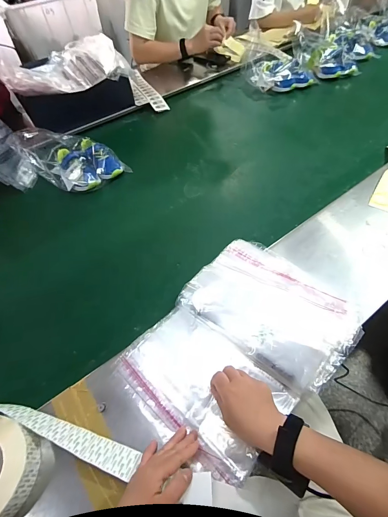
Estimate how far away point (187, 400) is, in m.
0.46
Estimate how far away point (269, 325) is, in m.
0.50
